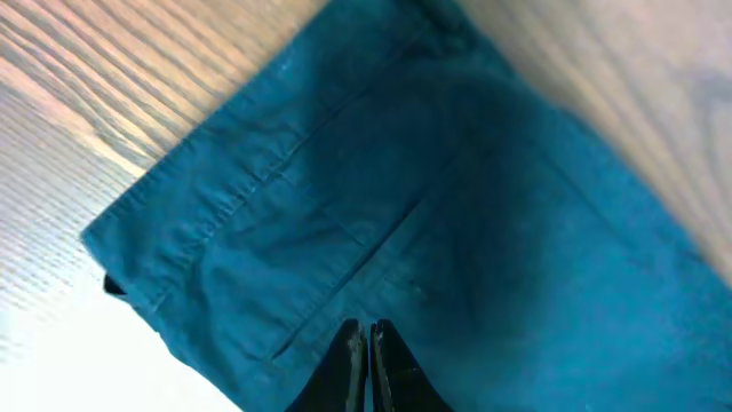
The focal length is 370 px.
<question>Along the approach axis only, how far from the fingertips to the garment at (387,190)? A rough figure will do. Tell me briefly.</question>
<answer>That'd be 12 cm.</answer>
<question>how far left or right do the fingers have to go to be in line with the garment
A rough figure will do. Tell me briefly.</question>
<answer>Roughly 1 cm to the right.</answer>
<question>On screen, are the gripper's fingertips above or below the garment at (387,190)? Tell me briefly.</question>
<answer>The gripper's fingertips appear below the garment at (387,190) in the image.</answer>
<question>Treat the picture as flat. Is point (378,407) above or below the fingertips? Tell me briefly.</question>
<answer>In the picture, point (378,407) is below the fingertips.</answer>
